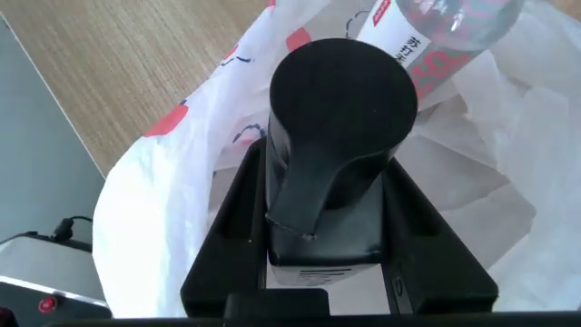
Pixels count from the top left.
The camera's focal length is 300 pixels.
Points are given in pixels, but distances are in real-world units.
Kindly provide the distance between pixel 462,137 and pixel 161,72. 29.1 cm
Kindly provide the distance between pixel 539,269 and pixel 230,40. 34.9 cm
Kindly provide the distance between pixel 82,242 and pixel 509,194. 83.0 cm
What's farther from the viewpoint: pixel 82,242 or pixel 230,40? pixel 82,242
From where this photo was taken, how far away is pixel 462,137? 28.1 cm
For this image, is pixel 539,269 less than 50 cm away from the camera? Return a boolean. true
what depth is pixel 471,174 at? 28.1 cm
